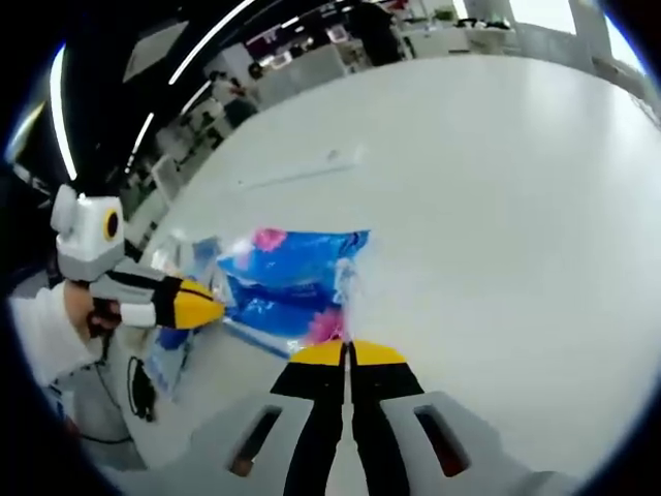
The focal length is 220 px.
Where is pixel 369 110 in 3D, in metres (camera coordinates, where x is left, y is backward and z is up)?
(-0.046, -0.326, 0.228)

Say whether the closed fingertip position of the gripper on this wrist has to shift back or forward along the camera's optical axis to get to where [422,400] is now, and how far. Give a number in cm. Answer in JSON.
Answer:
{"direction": "back", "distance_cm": 7.4}

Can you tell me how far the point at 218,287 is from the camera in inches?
6.98

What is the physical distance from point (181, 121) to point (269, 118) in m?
4.499

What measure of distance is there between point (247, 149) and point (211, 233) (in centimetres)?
29.7

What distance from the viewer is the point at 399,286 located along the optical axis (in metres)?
0.140

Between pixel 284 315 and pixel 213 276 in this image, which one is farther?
pixel 213 276

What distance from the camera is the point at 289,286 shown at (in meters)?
0.146

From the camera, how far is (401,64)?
0.497 metres

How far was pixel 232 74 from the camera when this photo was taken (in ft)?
8.461

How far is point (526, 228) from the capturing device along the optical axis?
118 mm

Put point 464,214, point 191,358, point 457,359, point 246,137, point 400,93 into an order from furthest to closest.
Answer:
1. point 246,137
2. point 400,93
3. point 191,358
4. point 464,214
5. point 457,359

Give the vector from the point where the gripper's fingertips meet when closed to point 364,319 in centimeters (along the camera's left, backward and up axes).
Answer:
(-0.3, -0.9, 0.5)

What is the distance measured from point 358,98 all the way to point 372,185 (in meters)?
0.306

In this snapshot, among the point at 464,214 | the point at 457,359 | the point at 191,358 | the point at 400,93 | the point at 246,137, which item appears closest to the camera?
the point at 457,359

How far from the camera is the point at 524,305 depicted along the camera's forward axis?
9.5 centimetres

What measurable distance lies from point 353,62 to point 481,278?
2.950 metres

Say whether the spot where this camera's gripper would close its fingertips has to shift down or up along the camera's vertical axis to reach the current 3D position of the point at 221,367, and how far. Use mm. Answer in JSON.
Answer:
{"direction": "down", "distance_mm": 60}

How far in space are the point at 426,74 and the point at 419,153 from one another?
346 mm

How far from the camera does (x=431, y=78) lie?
1.125ft

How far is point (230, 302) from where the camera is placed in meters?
0.175

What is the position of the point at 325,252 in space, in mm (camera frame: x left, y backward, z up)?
(13, -178, -9)

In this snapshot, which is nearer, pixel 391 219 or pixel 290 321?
pixel 290 321

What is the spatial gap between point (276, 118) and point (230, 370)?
0.664 metres

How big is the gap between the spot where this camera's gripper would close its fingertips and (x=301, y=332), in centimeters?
4.4

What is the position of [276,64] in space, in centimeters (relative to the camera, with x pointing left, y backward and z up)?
(101.6, -242.1, 272.7)

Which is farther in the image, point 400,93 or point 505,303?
point 400,93
